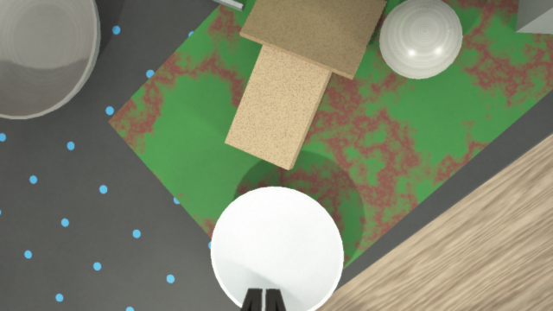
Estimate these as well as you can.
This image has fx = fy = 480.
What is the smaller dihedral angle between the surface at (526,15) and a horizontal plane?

90 deg

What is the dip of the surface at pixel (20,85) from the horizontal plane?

31 deg

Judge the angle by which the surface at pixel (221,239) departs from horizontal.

57 deg

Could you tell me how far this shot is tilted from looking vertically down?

11 deg

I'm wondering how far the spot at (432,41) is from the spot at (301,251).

0.224 metres

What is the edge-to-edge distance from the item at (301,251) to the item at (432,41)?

0.132 metres

